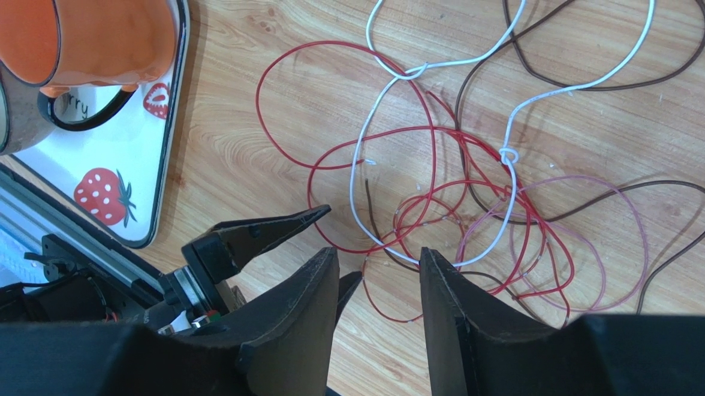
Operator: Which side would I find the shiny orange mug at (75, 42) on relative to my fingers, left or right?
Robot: Left.
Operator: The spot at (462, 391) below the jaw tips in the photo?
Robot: Yes.
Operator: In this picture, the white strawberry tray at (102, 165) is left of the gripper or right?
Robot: Left.
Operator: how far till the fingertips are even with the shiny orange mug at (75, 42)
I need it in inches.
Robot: 6.1 in.
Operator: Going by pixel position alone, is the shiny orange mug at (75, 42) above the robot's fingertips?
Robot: Yes.
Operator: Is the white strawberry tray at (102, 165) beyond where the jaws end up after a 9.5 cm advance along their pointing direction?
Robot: Yes.
